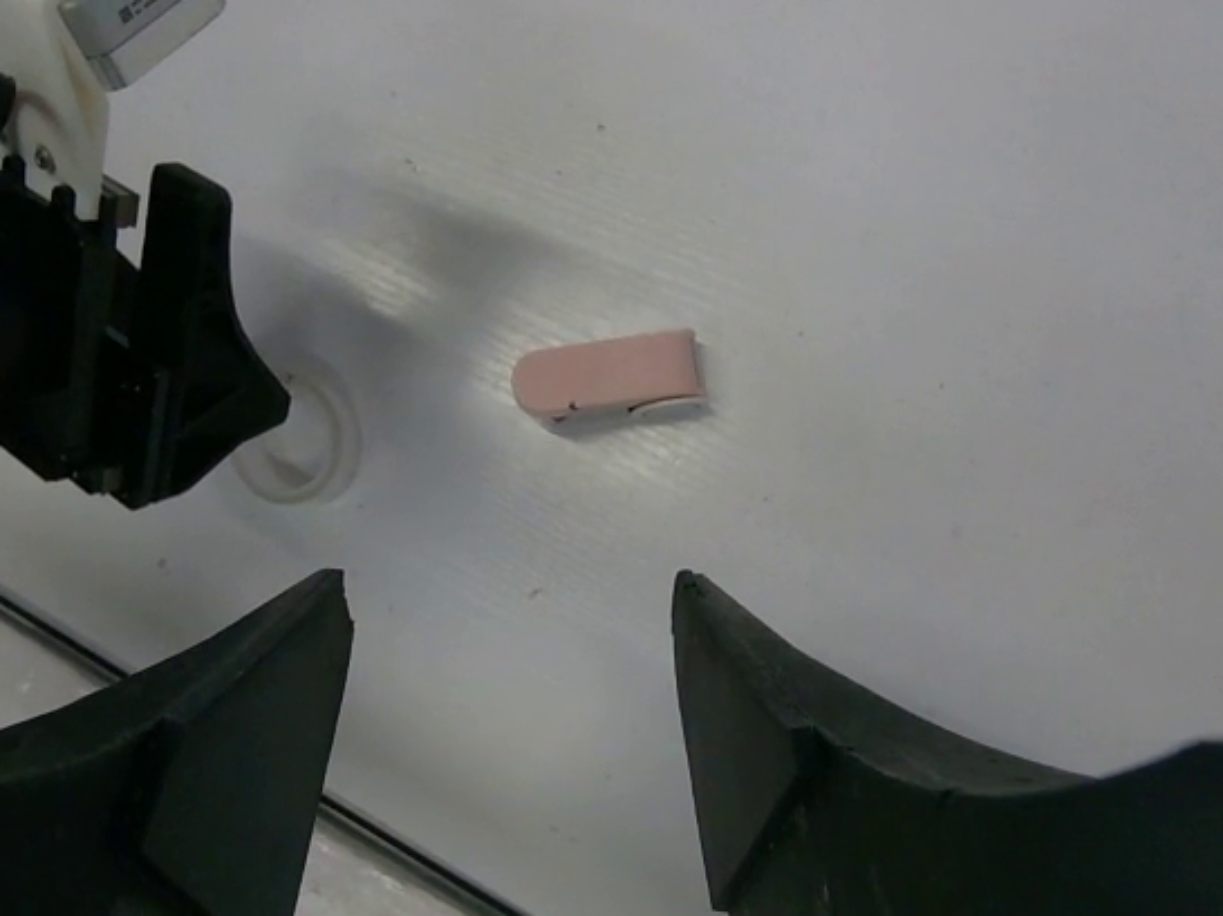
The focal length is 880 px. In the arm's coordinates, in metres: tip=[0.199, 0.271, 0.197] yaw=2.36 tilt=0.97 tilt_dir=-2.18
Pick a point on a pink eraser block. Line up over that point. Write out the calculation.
Pink eraser block: pixel (608, 377)
Going straight down, the gripper lands at: (650, 571)
Offset right in the picture ~ -0.009 m
Offset up in the picture ~ 0.066 m
Picture right, in the arm's axes = (cos(yaw), sin(yaw)) = (cos(2.36), sin(2.36)) = (-0.710, 0.704)
Picture up, in the arm's axes = (-sin(yaw), cos(yaw)) = (-0.704, -0.710)
Move = offset right * picture right + offset up * picture up = -0.009 * (-0.710, 0.704) + 0.066 * (-0.704, -0.710) = (-0.040, -0.053) m
Target = tip + move = (0.199, 0.271) + (-0.040, -0.053) = (0.159, 0.218) m
Distance to move = sqrt((-0.040)**2 + (-0.053)**2) = 0.066 m
Lined up already (within 0.02 m)? 0.066 >= 0.02, so no
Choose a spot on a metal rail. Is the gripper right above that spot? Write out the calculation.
Metal rail: pixel (478, 892)
Going straight down, the gripper lands at: (650, 571)
Offset right in the picture ~ -0.066 m
Offset up in the picture ~ -0.122 m
Picture right, in the arm's axes = (cos(yaw), sin(yaw)) = (cos(2.36), sin(2.36)) = (-0.710, 0.704)
Picture up, in the arm's axes = (-sin(yaw), cos(yaw)) = (-0.704, -0.710)
Move = offset right * picture right + offset up * picture up = -0.066 * (-0.710, 0.704) + (-0.122) * (-0.704, -0.710) = (0.133, 0.040) m
Target = tip + move = (0.199, 0.271) + (0.133, 0.040) = (0.332, 0.311) m
Distance to move = sqrt(0.133**2 + 0.040**2) = 0.139 m
Lined up (within 0.02 m)? 0.139 >= 0.02, so no
